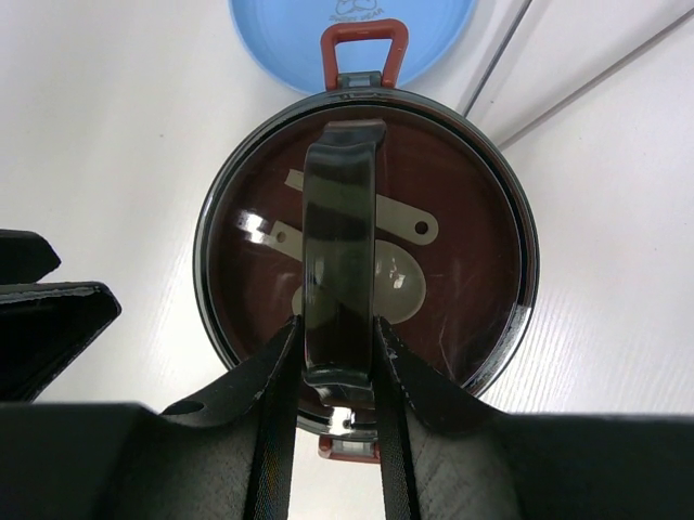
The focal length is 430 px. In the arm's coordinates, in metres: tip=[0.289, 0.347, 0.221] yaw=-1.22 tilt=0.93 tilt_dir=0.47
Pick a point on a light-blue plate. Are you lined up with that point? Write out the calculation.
Light-blue plate: pixel (280, 31)
Spot straight below the gripper: (336, 321)
Error right in the image ≈ -0.082 m
Error up in the image ≈ 0.225 m
Image right, in the arm's axes = (cos(yaw), sin(yaw)) = (cos(-1.22), sin(-1.22)) = (0.344, -0.939)
Image up, in the arm's axes = (-sin(yaw), cos(yaw)) = (0.939, 0.344)
Move = error right * image right + error up * image up = -0.082 * (0.344, -0.939) + 0.225 * (0.939, 0.344) = (0.183, 0.154) m
Goal = tip + move = (0.289, 0.347) + (0.183, 0.154) = (0.472, 0.501) m
Distance to move = sqrt(0.183^2 + 0.154^2) = 0.239 m
Lined up (within 0.02 m)? 0.239 >= 0.02, so no
